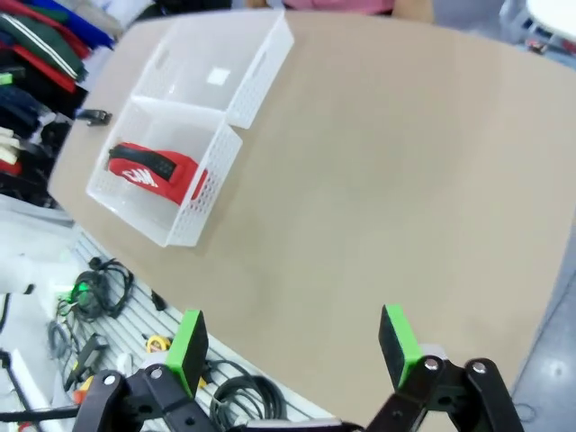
Tell me the distance from the camera to the spot at (276,293). Give it in millimeters.
446 mm
The spot at (491,251) further away than the spot at (183,246)? (yes/no)
No
Compared with the spot at (440,183), is the spot at (258,224) closer to the camera? (yes/no)
No
please estimate depth for the spot at (295,330)
Give it in millimeters.
423 mm
Would you say the spot at (329,56) sits under 300 mm away from the camera? (yes/no)
No
If you stretched a string from the spot at (295,330) straight to the spot at (491,251), how long would it be, in millimeters?
272 mm
From the spot at (258,224), how far is the spot at (276,293), in millimeters?
106 mm
